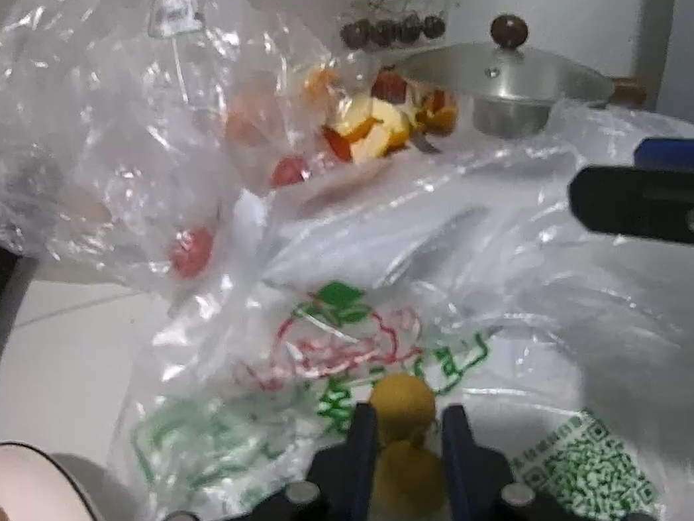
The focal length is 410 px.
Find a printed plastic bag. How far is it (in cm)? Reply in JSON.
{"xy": [631, 374], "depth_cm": 15.5}
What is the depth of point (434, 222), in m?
0.15
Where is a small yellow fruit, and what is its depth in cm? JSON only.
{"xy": [402, 401], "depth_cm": 13.2}
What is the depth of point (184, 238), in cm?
19.5
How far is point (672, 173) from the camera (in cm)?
7.6
